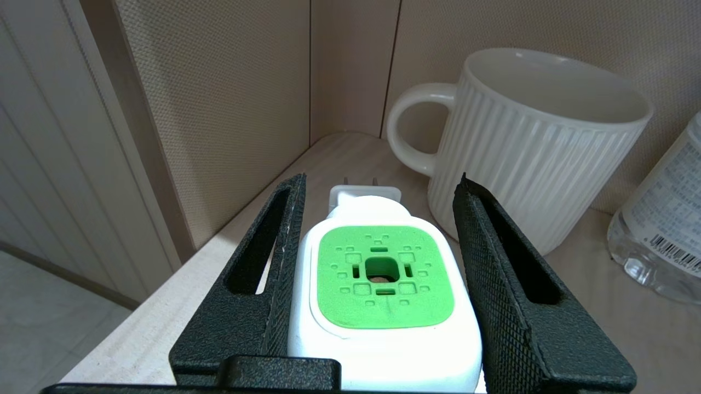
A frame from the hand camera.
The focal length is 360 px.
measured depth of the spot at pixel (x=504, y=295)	2.9 in
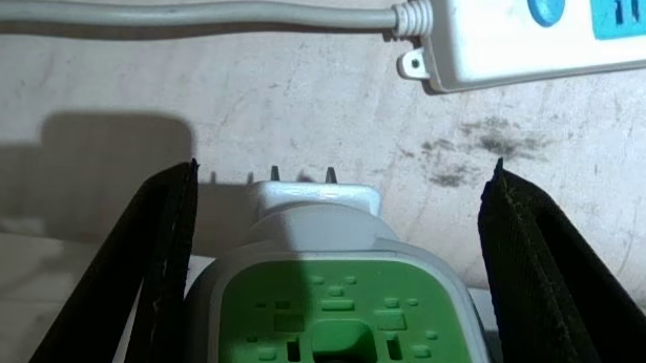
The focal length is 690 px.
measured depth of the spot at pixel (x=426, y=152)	10.7 in
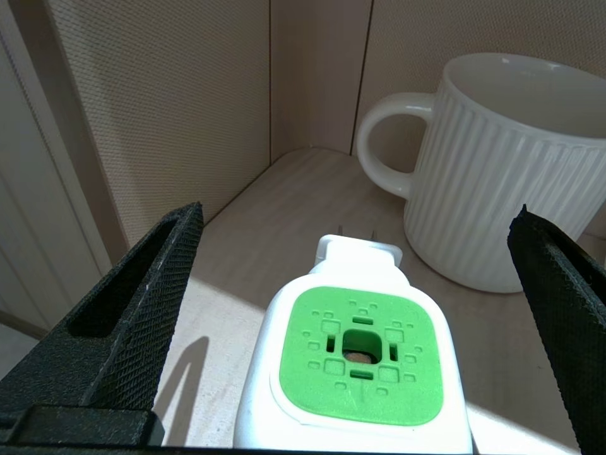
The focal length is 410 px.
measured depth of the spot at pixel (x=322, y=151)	12.4 in
